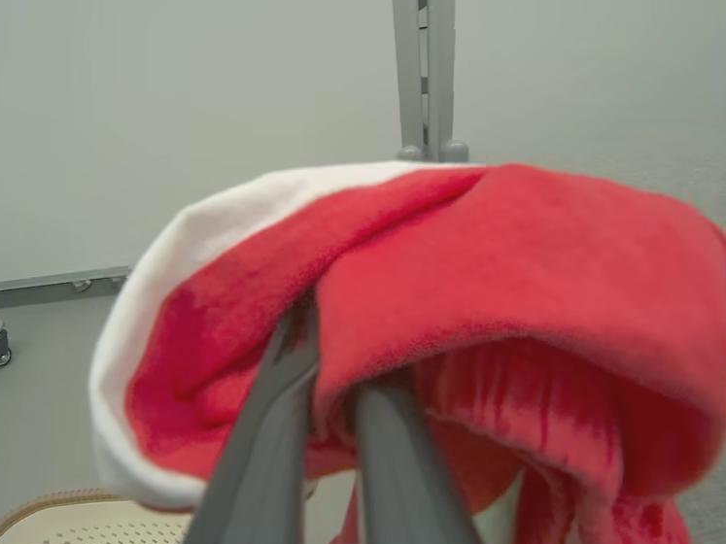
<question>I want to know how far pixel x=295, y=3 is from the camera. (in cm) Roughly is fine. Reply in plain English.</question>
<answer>Its depth is about 60 centimeters.</answer>
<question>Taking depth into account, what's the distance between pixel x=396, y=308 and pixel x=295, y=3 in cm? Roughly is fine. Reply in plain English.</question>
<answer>It's about 64 centimeters.</answer>
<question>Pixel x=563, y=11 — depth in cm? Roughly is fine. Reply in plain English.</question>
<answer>Close to 63 centimeters.</answer>
